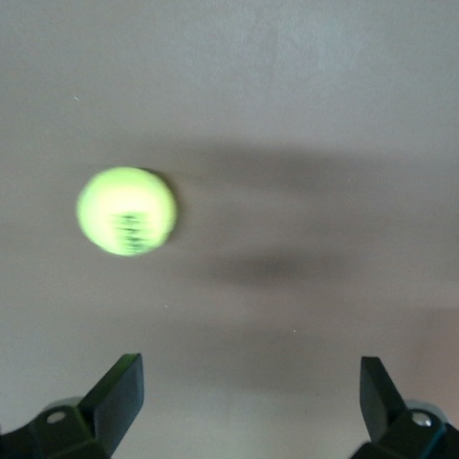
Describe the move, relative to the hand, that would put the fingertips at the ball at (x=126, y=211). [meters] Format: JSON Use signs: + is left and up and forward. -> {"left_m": 0.104, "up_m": 0.060, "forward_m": 0.126}
